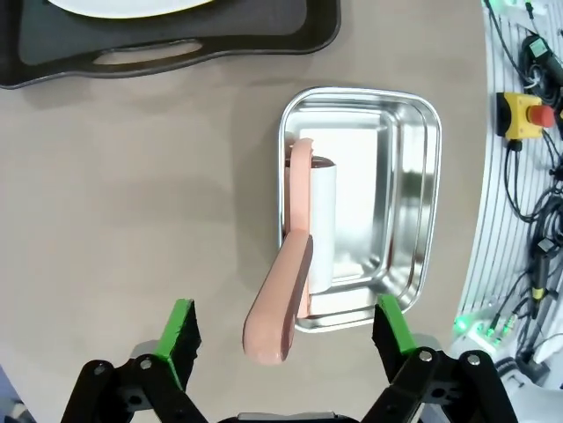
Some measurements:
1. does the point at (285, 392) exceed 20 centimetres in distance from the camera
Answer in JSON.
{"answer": true}
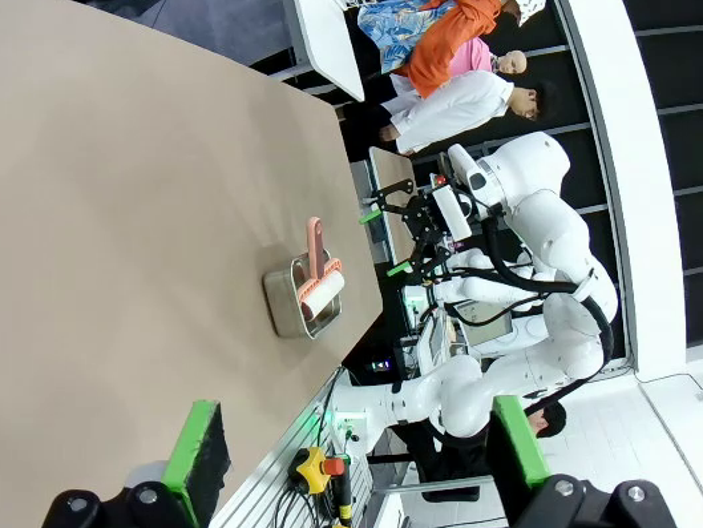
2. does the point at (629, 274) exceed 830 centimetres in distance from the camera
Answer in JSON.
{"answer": false}
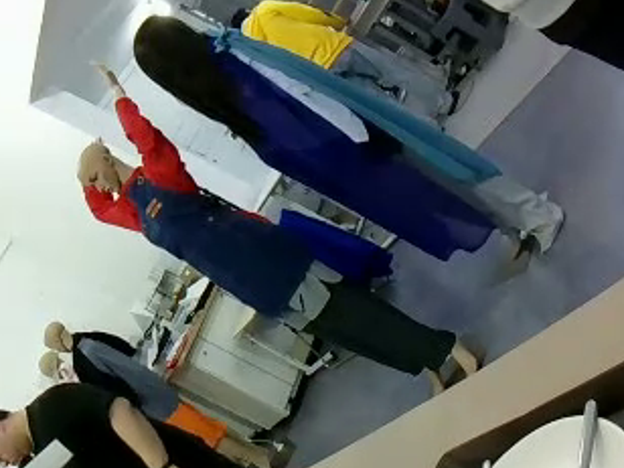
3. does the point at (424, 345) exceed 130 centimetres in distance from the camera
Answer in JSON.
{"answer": true}
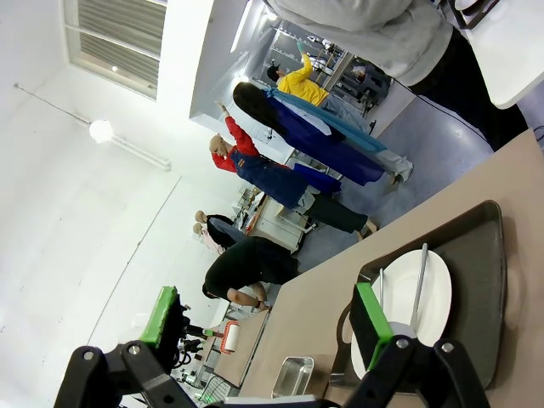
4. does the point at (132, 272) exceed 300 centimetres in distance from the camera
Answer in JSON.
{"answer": true}
